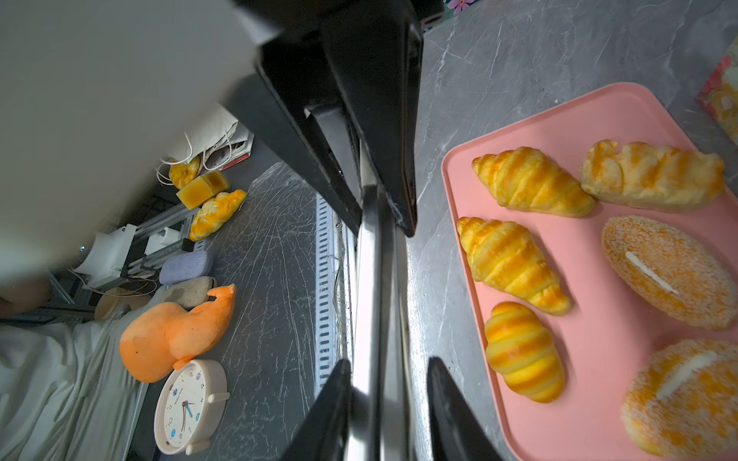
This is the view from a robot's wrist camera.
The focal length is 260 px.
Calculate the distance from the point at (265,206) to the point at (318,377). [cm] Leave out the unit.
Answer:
36.9
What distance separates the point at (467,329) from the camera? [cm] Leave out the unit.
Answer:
32.9
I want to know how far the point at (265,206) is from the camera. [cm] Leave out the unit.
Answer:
59.3
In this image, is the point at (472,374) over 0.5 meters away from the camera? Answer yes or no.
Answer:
no
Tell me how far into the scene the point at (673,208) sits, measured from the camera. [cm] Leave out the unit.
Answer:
26.7
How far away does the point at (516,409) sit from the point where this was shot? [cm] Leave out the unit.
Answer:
27.9
